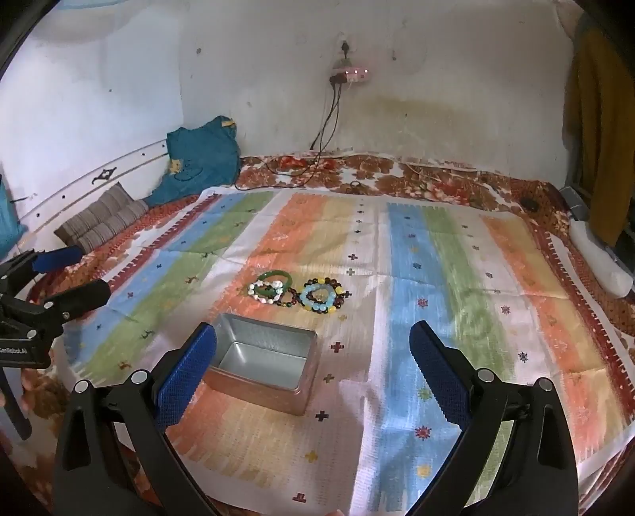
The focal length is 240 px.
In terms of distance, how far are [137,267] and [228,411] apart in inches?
18.96

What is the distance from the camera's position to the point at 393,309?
40.2cm

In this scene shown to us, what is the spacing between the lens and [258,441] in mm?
224

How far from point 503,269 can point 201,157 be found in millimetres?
1245

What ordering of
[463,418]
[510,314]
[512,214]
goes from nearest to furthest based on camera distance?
[463,418], [510,314], [512,214]

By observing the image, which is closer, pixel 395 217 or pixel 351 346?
pixel 351 346

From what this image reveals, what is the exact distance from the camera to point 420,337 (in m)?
0.101

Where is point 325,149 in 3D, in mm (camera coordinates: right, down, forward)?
(41, -522, 1076)

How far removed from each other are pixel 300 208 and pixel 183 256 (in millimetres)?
374

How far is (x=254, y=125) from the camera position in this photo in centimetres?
108.6

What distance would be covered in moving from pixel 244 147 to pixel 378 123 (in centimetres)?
69.9

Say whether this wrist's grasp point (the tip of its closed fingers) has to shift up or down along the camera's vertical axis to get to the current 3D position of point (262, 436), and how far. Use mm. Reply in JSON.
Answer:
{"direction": "down", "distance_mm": 175}

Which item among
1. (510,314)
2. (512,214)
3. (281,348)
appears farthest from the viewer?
(512,214)

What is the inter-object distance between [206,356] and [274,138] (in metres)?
1.210

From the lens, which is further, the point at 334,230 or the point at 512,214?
the point at 512,214

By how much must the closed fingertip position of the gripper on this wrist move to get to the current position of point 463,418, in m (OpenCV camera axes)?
(0.047, 0.016, -0.072)

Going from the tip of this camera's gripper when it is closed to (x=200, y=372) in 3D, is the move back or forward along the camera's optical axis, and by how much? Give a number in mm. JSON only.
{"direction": "back", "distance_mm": 41}

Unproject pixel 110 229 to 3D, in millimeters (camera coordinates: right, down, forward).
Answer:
(-753, -110, 651)

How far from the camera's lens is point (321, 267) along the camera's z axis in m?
0.502

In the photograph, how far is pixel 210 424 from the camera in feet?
0.773

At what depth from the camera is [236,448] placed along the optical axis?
0.212 m

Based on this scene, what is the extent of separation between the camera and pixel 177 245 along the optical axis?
601 mm

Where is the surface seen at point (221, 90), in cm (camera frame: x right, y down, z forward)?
(-51.0, -90.4, 100.4)

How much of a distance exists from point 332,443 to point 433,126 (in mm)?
1133

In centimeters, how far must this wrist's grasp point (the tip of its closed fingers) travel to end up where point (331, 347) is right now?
24.2

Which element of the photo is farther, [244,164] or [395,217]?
[244,164]

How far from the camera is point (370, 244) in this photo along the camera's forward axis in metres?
0.566
